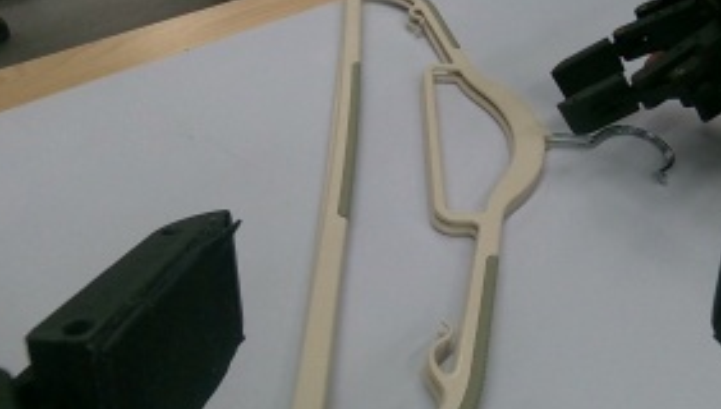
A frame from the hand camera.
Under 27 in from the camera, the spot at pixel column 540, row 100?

yes

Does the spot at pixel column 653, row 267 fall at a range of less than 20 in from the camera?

yes

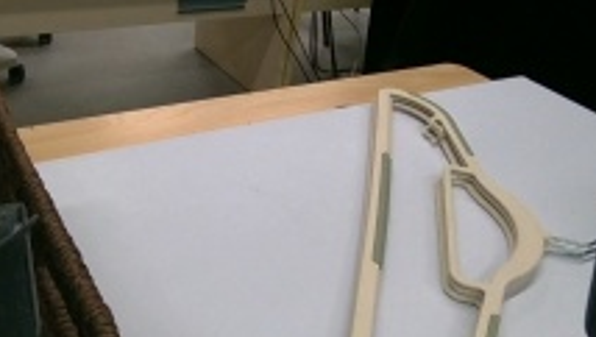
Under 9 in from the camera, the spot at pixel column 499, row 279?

no

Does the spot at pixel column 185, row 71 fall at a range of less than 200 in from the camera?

yes

